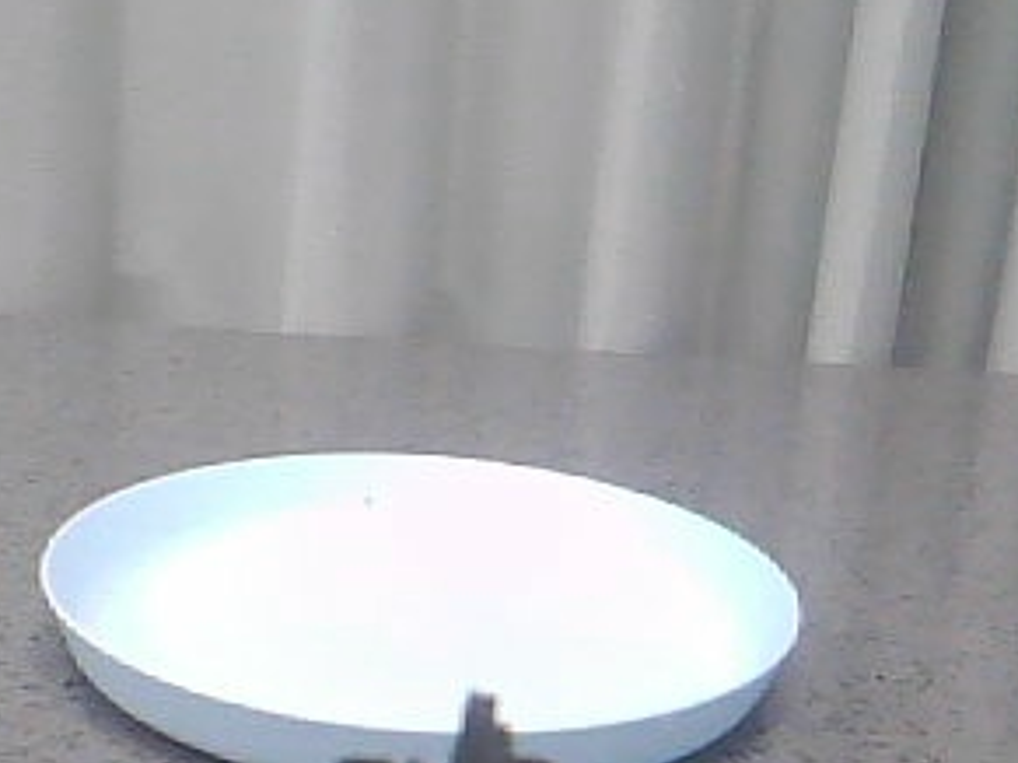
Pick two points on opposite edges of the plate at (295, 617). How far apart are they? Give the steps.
True size ≈ 17.3 cm
Edge pixels: (53, 608), (794, 627)
Size in the image = √((794 − 53)² + (627 − 608)²) = 741 px
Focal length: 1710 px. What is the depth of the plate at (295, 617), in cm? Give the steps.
Distance = focal length × true size / size in the image = 1710 × 17.3 / 741 = 39.9 cm
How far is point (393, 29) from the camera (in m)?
0.714
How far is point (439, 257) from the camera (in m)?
0.754
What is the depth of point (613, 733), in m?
0.345
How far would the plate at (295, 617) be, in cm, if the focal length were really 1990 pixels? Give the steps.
Distance = focal length × true size / size in the image = 1990 × 17.3 / 741 = 46.5 cm
